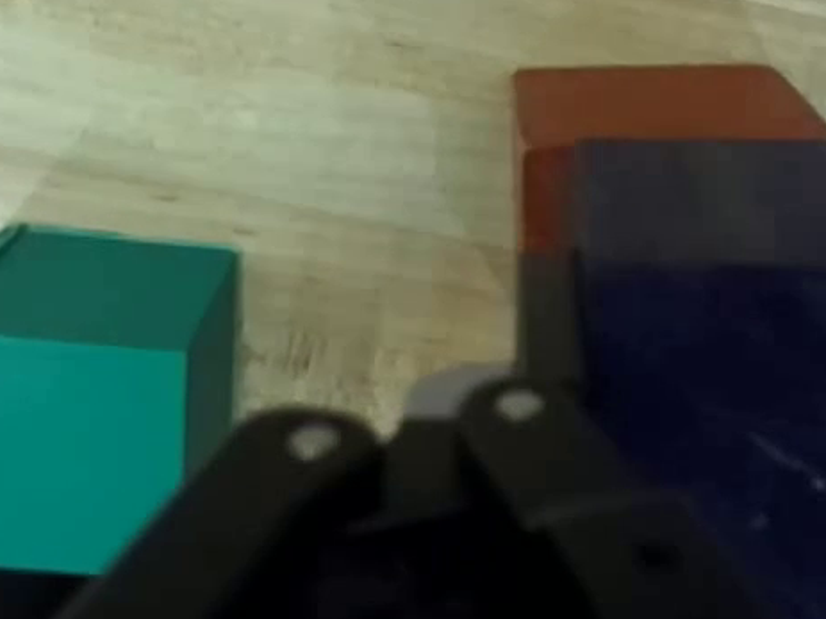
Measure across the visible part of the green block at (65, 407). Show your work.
Actual span ≈ 6.3 cm
Endpoints: (56, 573), (76, 230)
Apparent span = √((76 − 56)² + (573 − 230)²) = 344 px
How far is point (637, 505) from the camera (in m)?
0.101
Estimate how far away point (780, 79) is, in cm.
23.8
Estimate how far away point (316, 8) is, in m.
0.239
